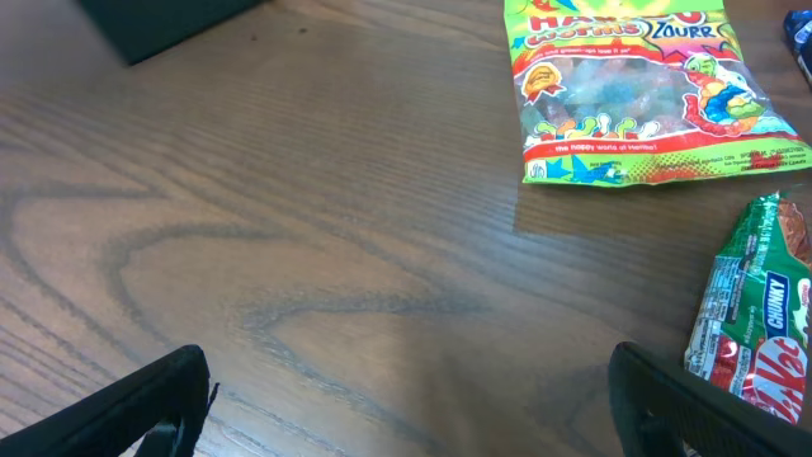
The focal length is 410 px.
The gap between the jaw tips and the KitKat bar at pixel 745,353 is about 14 centimeters.
